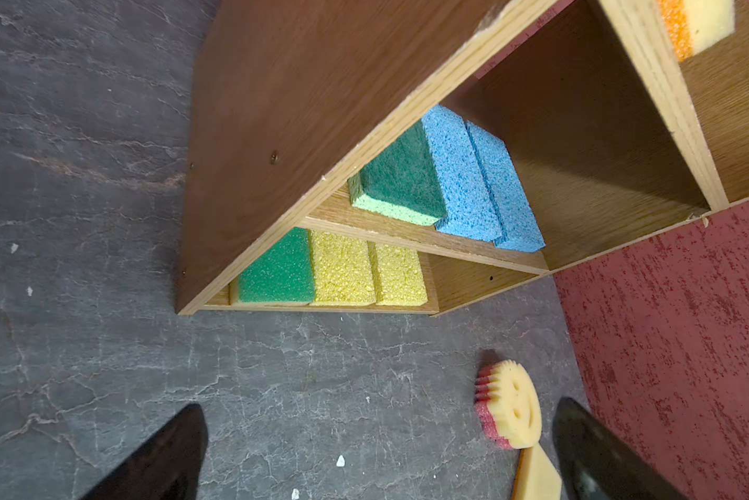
Q1. Left or right of the claw is the green sponge at x=396, y=188?
A1. right

Q2. By how much should the gripper move forward to bring its tips level with the green sponge at x=396, y=188?
A2. 13.6 cm

Q3. What's the end-effector-frame vertical offset between the gripper's line and the green sponge at x=396, y=188?
A3. up by 0.7 cm

